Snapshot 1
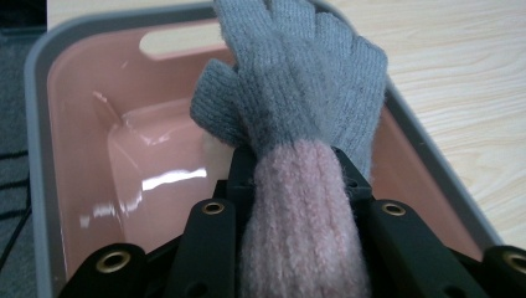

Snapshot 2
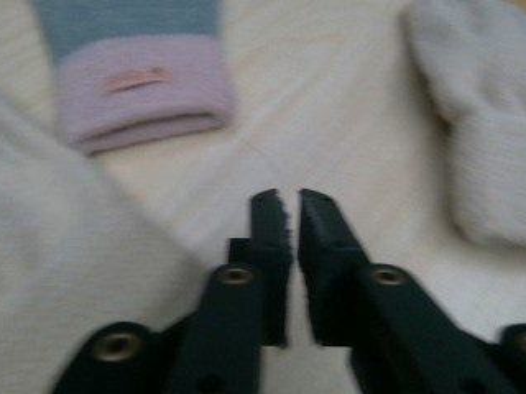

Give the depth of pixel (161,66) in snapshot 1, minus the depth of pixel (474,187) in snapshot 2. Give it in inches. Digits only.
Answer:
2.3
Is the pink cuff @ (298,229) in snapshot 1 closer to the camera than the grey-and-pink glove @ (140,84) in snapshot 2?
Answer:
Yes
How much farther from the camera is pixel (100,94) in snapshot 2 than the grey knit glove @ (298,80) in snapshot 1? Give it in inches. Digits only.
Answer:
2.2
